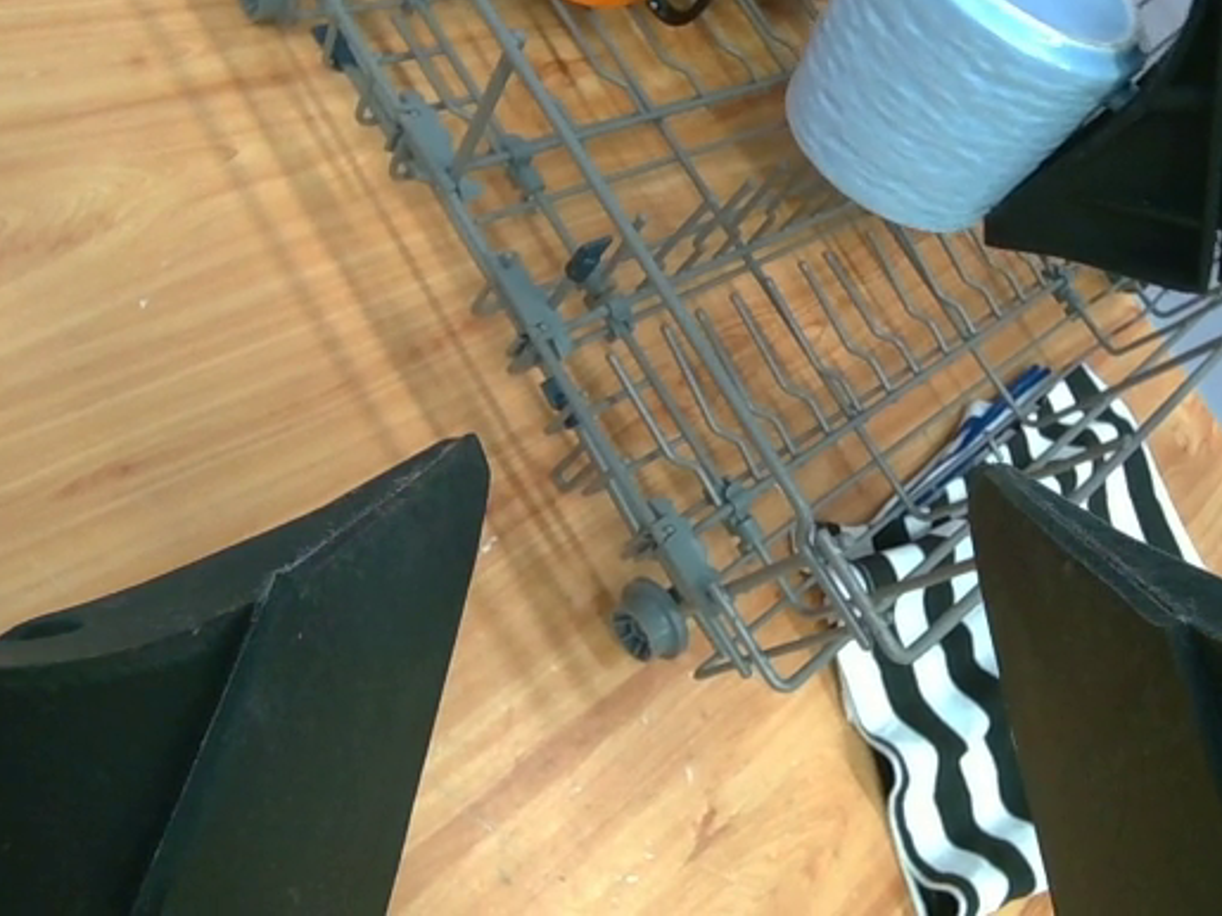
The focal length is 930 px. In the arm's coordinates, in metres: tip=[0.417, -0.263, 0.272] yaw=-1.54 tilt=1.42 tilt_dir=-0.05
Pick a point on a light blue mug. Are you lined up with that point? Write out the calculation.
Light blue mug: pixel (976, 32)
Spot straight below the gripper: (408, 702)
Gap right in the picture ≈ 0.082 m
Gap up in the picture ≈ 0.157 m
Picture right, in the arm's axes = (cos(yaw), sin(yaw)) = (cos(-1.54), sin(-1.54)) = (0.031, -1.000)
Picture up, in the arm's axes = (-sin(yaw), cos(yaw)) = (1.000, 0.031)
Move = gap right · picture right + gap up · picture up = 0.082 · (0.031, -1.000) + 0.157 · (1.000, 0.031) = (0.160, -0.077) m
Target = tip + move = (0.417, -0.263) + (0.160, -0.077) = (0.577, -0.340) m
Distance to move = √(0.160² + (-0.077)²) = 0.178 m
Lined up (within 0.02 m)? 0.178 ≥ 0.02, so no
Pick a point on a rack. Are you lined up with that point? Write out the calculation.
Rack: pixel (753, 352)
Spot straight below the gripper: (408, 702)
Gap right in the picture ≈ 0.143 m
Gap up in the picture ≈ 0.190 m
Picture right, in the arm's axes = (cos(yaw), sin(yaw)) = (cos(-1.54), sin(-1.54)) = (0.031, -1.000)
Picture up, in the arm's axes = (-sin(yaw), cos(yaw)) = (1.000, 0.031)
Move = gap right · picture right + gap up · picture up = 0.143 · (0.031, -1.000) + 0.190 · (1.000, 0.031) = (0.194, -0.137) m
Target = tip + move = (0.417, -0.263) + (0.194, -0.137) = (0.611, -0.400) m
Distance to move = √(0.194² + (-0.137)²) = 0.237 m
Lined up (within 0.02 m)? 0.237 ≥ 0.02, so no
